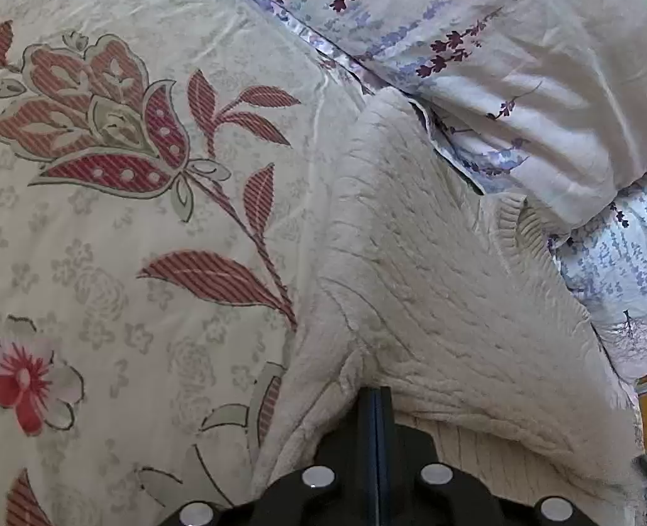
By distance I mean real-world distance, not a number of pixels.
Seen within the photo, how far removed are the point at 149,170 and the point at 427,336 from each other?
11.5 centimetres

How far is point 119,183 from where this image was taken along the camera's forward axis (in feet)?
0.34

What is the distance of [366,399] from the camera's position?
11.0 cm

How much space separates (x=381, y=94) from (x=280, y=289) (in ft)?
0.42

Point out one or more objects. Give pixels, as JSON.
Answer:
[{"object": "cream cable-knit sweater", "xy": [434, 285]}]

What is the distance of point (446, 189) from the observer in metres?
0.21

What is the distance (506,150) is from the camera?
244mm

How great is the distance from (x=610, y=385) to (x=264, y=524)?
21.77 inches

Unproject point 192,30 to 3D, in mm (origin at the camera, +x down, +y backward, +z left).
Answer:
(-112, -154, 65)

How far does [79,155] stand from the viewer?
0.10 m

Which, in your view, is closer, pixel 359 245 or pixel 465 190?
pixel 359 245

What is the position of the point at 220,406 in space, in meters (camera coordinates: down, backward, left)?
(0.037, -0.095, 0.028)

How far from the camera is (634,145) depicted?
23.8cm

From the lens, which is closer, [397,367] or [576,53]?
[397,367]

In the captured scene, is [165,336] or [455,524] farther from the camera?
[165,336]

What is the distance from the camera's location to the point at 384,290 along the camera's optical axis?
133mm

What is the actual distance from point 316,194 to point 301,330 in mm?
63

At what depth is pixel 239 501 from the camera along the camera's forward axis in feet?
0.28
